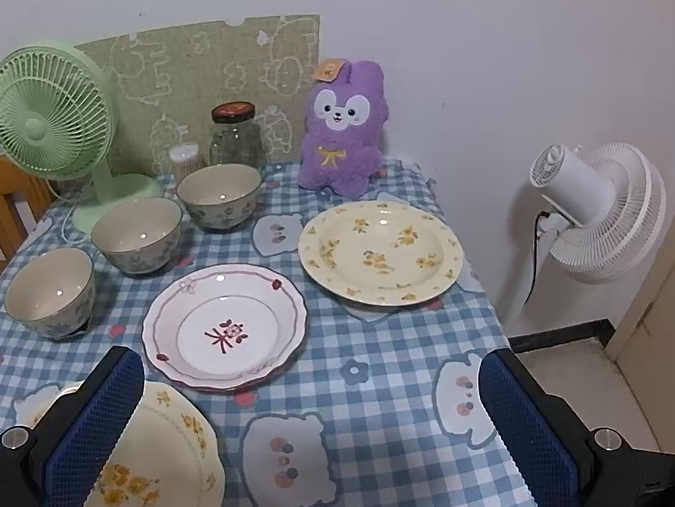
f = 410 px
Question: If a scanner read the photo column by column starting from the right, which would it reach first: the white fan seen at [608, 195] or the purple plush toy seen at [347, 111]? Return JSON.
Answer: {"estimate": "the white fan"}

Question: A point further along the ray from the white fan seen at [608, 195] past the purple plush toy seen at [347, 111] lies on which side of the purple plush toy seen at [347, 111], left or right? Return JSON.
Answer: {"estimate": "left"}

